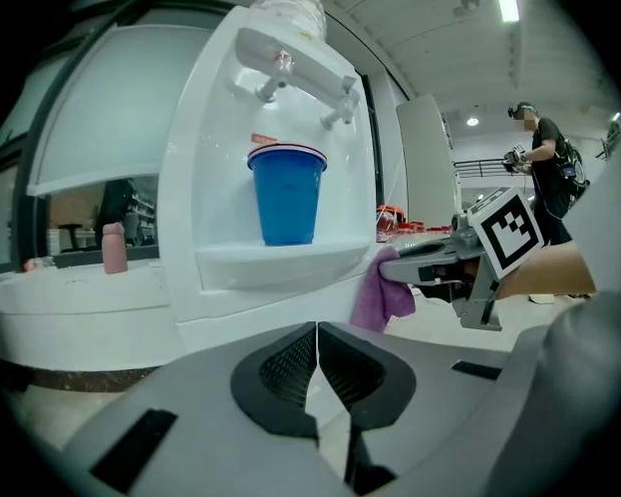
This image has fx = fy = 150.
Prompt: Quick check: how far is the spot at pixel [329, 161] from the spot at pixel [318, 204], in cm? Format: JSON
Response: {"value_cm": 7.8}

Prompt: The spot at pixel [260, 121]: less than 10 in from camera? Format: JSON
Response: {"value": true}

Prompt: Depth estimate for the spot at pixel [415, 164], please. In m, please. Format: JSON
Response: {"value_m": 1.090}

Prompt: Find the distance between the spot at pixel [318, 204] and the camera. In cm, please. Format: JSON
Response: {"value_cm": 20.8}

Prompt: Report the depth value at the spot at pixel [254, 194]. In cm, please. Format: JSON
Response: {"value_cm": 15.1}

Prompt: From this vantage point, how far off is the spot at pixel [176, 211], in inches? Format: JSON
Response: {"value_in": 3.5}

